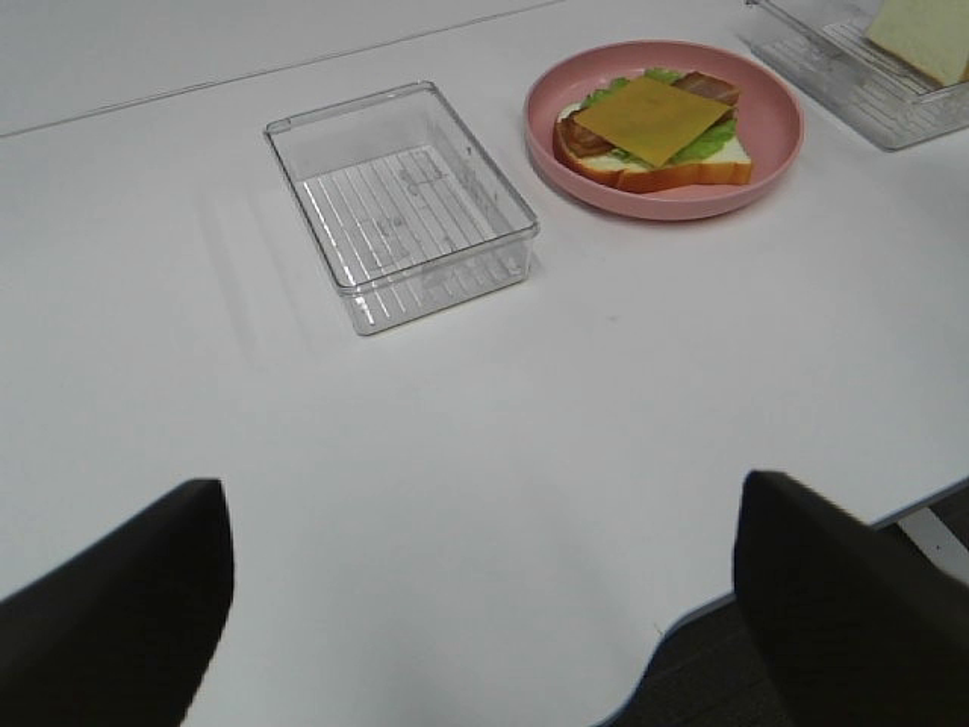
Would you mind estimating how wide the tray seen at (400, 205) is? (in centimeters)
approximately 13.8 cm

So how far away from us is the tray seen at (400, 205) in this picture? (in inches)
approximately 21.8 in

